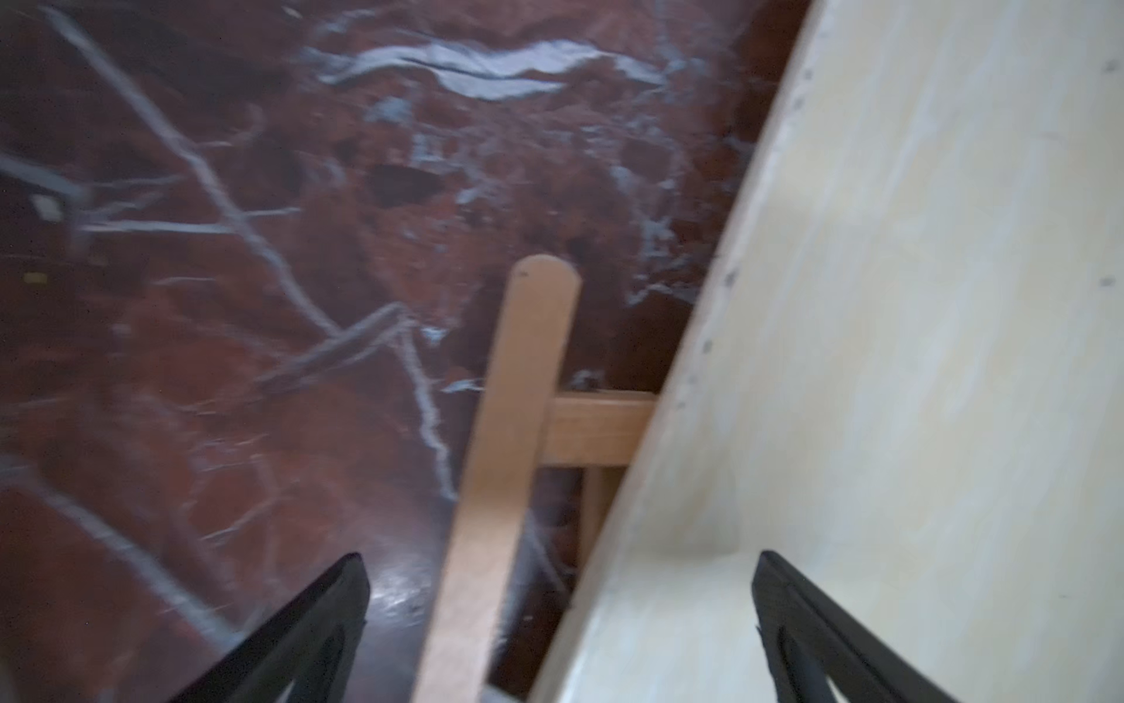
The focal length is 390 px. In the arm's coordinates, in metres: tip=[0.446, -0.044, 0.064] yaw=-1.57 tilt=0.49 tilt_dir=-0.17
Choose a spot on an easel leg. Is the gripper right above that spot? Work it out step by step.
Easel leg: at (505, 456)
Where the gripper would land: (548, 497)
Error right in the picture: about -0.013 m
Error up in the picture: about 0.024 m
Picture right, in the arm's axes = (cos(yaw), sin(yaw)) = (cos(-1.57), sin(-1.57)) = (0.001, -1.000)
Picture up, in the arm's axes = (-sin(yaw), cos(yaw)) = (1.000, 0.001)
Move = error right * picture right + error up * picture up = -0.013 * (0.001, -1.000) + 0.024 * (1.000, 0.001) = (0.024, 0.013) m
Target = tip + move = (0.446, -0.044) + (0.024, 0.013) = (0.470, -0.031) m
Length of the move = sqrt(0.024^2 + 0.013^2) = 0.027 m
Lined up (within 0.02 m)? 0.027 >= 0.02, so no
